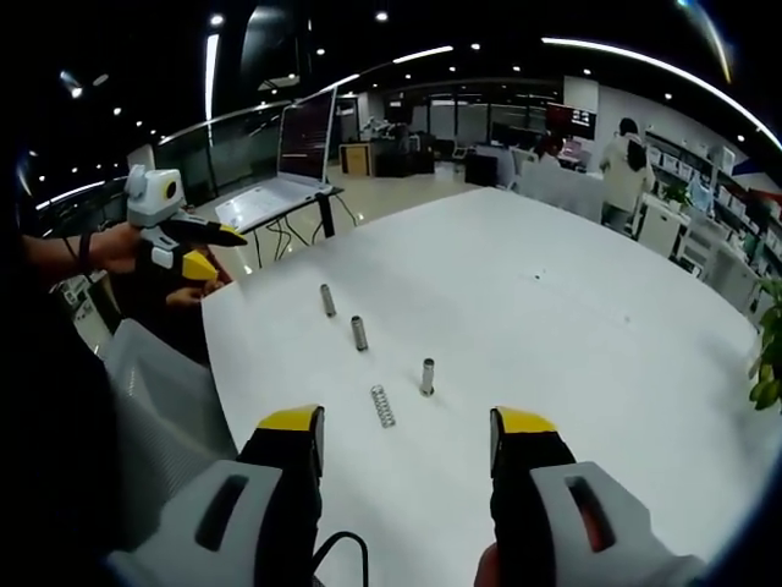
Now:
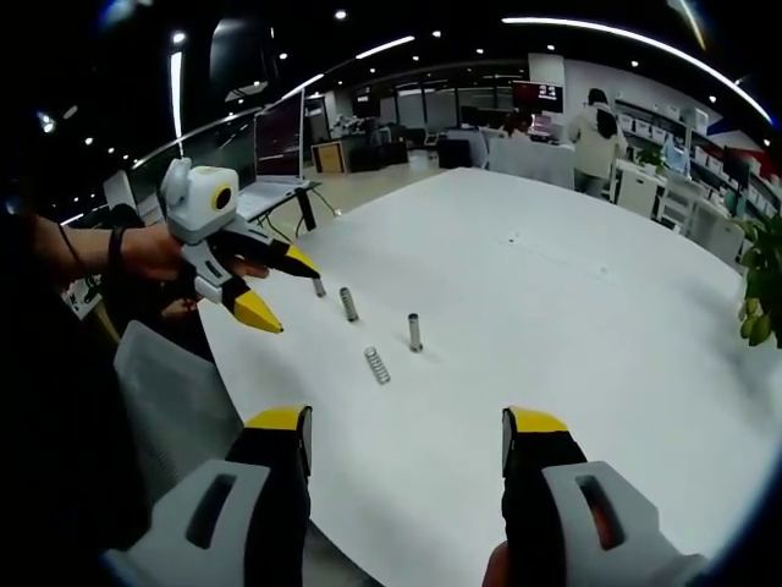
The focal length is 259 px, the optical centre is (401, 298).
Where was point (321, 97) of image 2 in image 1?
[355, 97]
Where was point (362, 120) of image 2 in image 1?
[392, 125]
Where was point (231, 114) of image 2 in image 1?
[263, 103]
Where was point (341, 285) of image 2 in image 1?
[354, 311]
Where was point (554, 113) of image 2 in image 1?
[585, 139]
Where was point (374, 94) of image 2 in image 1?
[407, 101]
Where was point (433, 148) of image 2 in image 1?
[460, 162]
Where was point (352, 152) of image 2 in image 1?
[380, 156]
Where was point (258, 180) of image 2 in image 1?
[279, 177]
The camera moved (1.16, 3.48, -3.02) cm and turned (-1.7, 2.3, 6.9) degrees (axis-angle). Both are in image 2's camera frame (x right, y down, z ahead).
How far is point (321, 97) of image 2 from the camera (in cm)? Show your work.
In image 1: (355, 97)
Lens distortion: too large to triangulate
Depth by eye ≈ 445.7 cm
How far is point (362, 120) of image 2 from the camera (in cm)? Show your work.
In image 1: (392, 125)
Lens distortion: too large to triangulate
Depth by eye ≈ 448.5 cm
